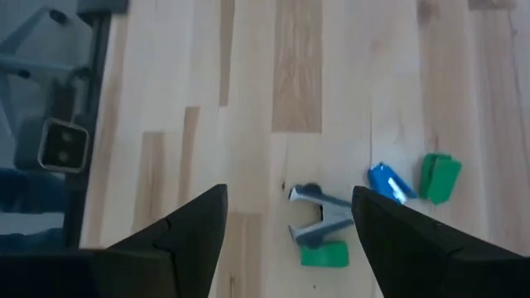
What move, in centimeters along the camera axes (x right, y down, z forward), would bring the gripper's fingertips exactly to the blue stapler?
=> (8.6, 0.7, 10.5)
